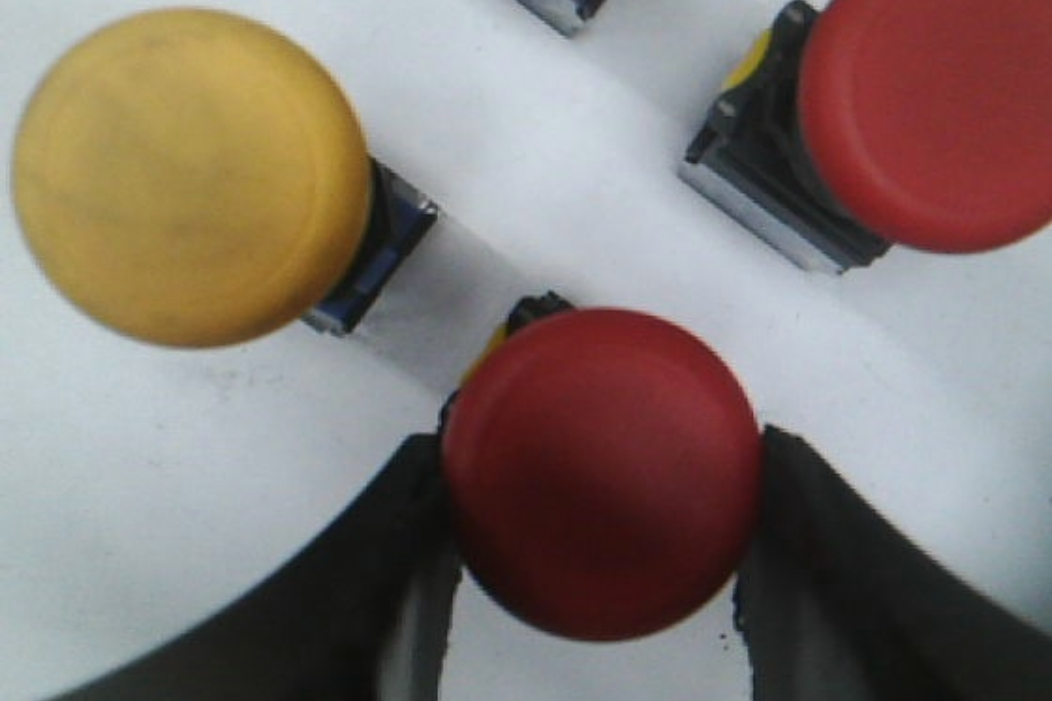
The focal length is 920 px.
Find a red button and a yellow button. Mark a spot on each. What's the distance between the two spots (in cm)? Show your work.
Red button: pixel (959, 83), depth: about 10.9 cm
Yellow button: pixel (194, 186), depth: about 10.1 cm
Difference in the image plane: about 8.8 cm
Depth difference = 10.9 - 10.1 = 0.8 cm
Straight-line distance = sqrt(difference in the image plane^2 + depth difference^2) = sqrt(8.8^2 + 0.8^2) = 8.8 cm
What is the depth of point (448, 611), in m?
0.117
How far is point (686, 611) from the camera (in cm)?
11.2
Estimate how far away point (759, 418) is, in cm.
18.5
